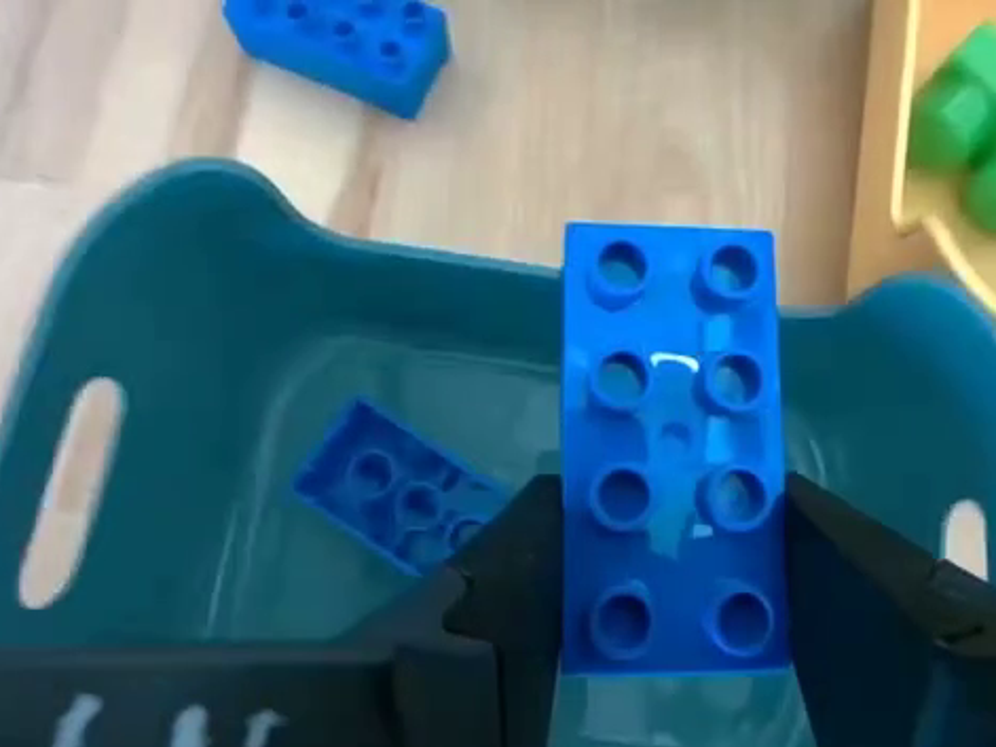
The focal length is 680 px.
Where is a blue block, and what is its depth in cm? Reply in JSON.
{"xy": [669, 424], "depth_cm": 9.3}
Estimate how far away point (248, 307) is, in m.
0.18
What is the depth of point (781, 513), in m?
0.09
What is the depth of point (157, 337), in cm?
15.6
